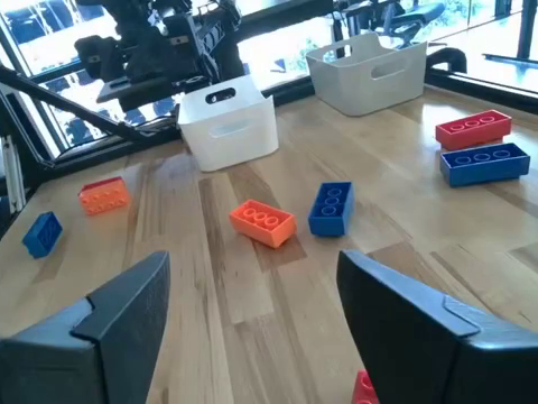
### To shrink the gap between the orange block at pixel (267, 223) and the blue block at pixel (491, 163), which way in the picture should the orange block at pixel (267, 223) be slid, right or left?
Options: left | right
right

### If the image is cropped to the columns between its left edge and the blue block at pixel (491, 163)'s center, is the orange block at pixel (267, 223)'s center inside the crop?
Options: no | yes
yes

